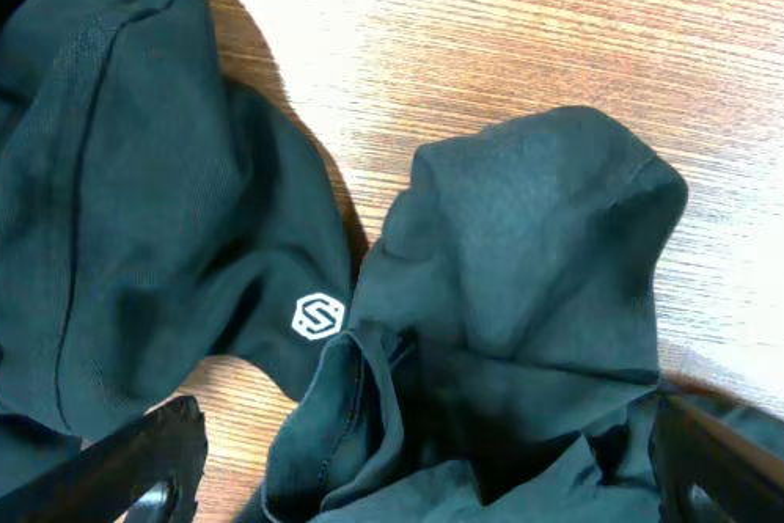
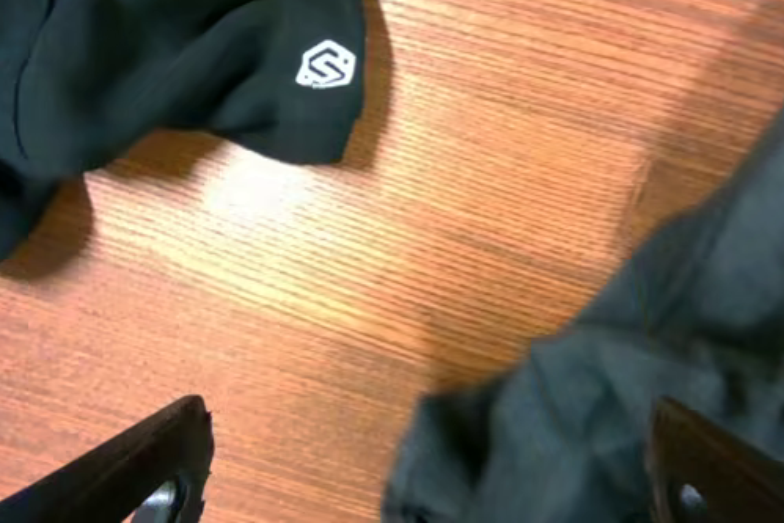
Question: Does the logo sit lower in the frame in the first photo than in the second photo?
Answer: yes

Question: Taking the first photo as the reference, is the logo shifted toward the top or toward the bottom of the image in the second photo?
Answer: toward the top

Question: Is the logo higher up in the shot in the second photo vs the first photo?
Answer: yes

